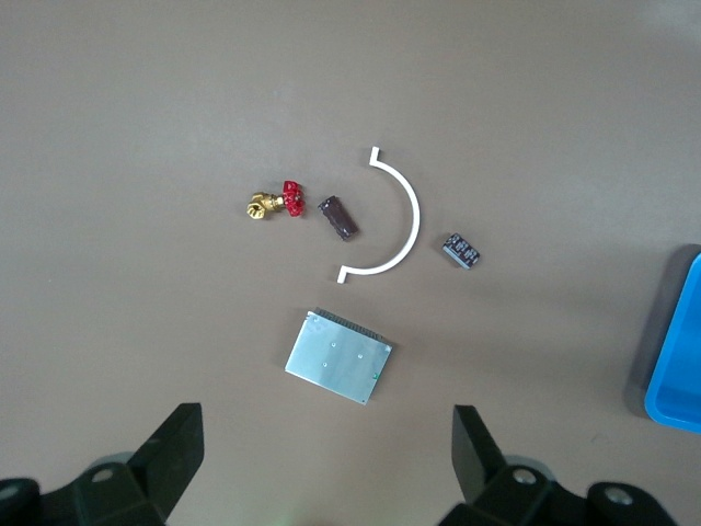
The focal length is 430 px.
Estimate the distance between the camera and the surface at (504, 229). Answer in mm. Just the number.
610
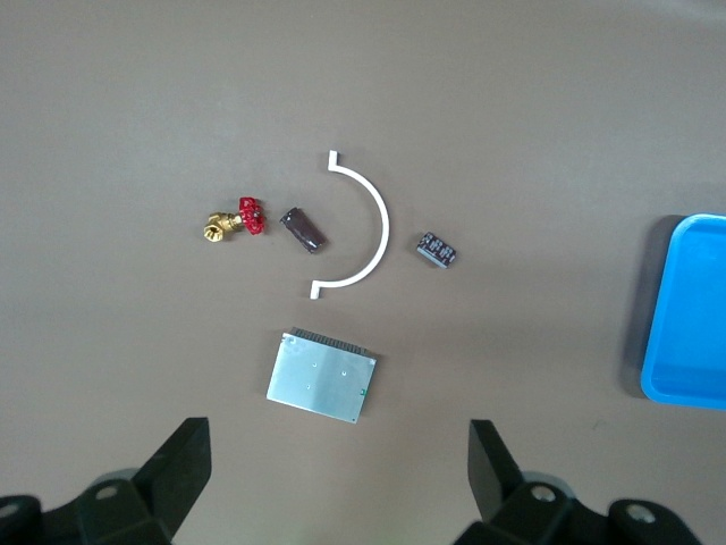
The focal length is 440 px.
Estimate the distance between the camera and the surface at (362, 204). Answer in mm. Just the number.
600
